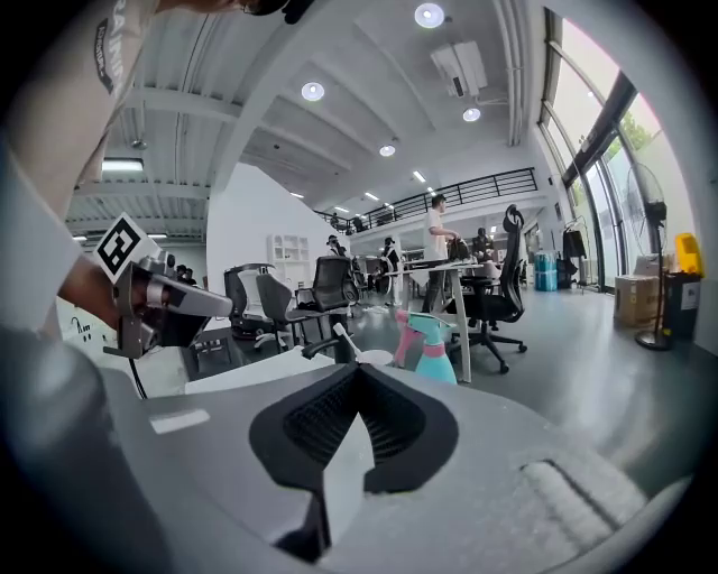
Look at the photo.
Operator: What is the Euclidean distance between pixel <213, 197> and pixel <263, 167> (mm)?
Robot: Approximately 5112 mm.
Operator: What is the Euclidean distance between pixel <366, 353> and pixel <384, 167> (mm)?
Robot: Approximately 7877 mm.
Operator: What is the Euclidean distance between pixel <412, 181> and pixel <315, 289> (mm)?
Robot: Approximately 7378 mm.
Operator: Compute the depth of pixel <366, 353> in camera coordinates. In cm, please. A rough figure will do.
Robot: Approximately 32 cm.
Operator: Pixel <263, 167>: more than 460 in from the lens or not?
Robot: No.
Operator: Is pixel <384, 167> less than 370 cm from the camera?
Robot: No.
